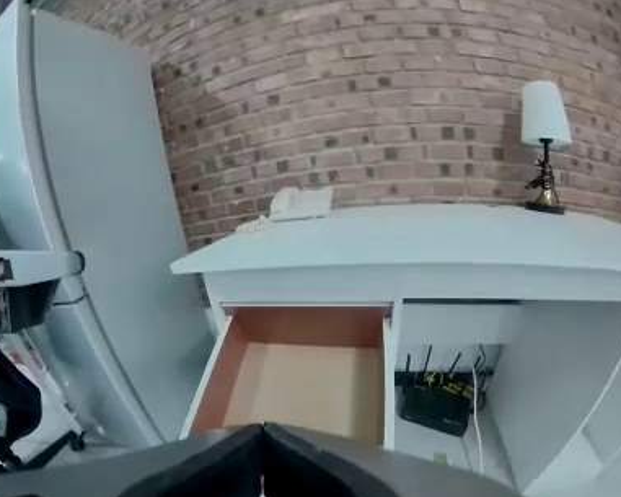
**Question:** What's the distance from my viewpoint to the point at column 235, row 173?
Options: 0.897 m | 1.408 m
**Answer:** 0.897 m

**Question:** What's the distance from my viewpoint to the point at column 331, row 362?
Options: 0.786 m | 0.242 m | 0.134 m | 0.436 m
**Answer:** 0.436 m

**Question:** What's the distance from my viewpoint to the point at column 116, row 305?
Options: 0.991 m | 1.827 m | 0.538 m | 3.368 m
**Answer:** 0.538 m

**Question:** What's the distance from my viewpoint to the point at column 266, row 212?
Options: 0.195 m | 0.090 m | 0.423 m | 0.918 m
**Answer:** 0.918 m

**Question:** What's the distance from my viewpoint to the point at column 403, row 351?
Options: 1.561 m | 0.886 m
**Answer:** 0.886 m

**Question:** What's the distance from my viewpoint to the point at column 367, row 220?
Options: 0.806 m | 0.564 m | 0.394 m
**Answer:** 0.564 m

